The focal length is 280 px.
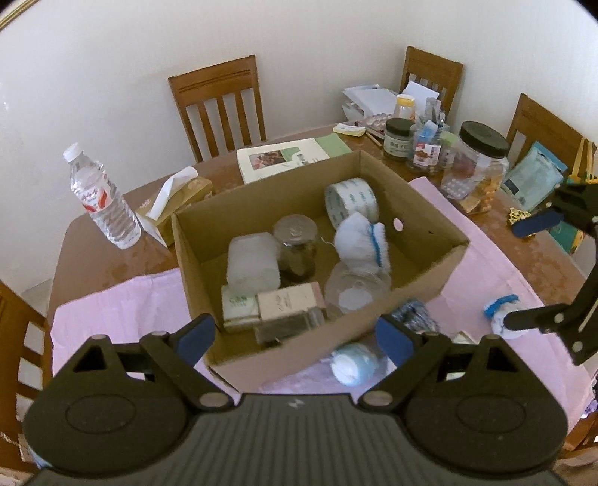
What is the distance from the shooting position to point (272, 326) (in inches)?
11.42

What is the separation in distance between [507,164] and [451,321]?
10.75 inches

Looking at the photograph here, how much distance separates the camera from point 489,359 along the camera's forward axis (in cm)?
7.3

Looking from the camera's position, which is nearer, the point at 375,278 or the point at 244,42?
the point at 375,278

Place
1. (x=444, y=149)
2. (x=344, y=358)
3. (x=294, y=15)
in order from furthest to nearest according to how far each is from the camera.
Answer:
1. (x=294, y=15)
2. (x=444, y=149)
3. (x=344, y=358)

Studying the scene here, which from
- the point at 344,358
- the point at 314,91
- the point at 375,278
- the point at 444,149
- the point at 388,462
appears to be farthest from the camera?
the point at 314,91

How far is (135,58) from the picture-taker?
728 millimetres

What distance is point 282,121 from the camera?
118.8 cm

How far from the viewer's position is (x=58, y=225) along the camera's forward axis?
3.292 ft

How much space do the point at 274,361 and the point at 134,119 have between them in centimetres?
113.7

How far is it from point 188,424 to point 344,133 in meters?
0.644

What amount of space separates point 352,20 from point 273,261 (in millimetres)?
1221

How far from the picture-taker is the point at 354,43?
0.987 meters

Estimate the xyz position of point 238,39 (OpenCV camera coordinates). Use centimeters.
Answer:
(-22.4, -83.3, 84.0)

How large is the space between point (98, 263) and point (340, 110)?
1.237 meters

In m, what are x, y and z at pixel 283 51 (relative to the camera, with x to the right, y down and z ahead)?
(-0.052, -0.834, 0.939)

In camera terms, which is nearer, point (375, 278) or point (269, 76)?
point (375, 278)

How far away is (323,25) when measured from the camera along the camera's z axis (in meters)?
0.888

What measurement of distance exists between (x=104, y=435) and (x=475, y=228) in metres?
0.483

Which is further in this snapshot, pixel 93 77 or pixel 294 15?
pixel 294 15

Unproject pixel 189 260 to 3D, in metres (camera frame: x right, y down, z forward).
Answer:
(-0.120, 0.009, 0.301)

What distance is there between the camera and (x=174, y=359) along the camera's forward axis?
75 mm

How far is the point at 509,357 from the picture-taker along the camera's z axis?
0.065 m
